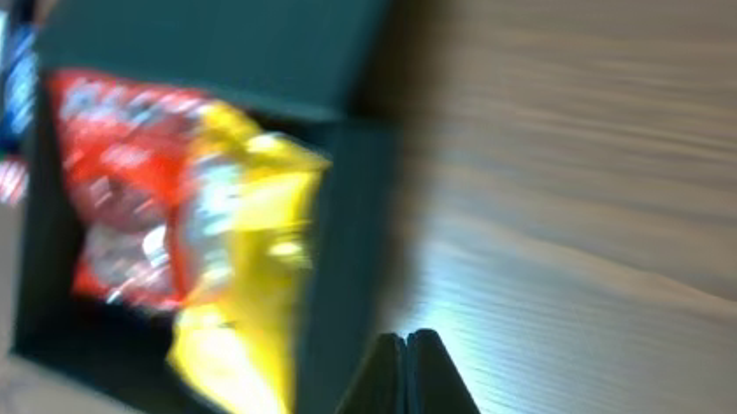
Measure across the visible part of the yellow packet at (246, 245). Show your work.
True size ≈ 15.1 cm
Endpoints: (226, 411), (260, 131)
Size in pixels = √((260 - 226)² + (411 - 131)²) = 282 px
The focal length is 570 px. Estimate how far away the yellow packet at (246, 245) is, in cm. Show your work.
Depth = focal length × true size / size in pixels = 570 × 15.1 / 282 = 30.5 cm
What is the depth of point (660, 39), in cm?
27.9
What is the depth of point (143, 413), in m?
0.326
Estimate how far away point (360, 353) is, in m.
0.338
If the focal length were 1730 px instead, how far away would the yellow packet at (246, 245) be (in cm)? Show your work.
Depth = focal length × true size / size in pixels = 1730 × 15.1 / 282 = 92.6 cm
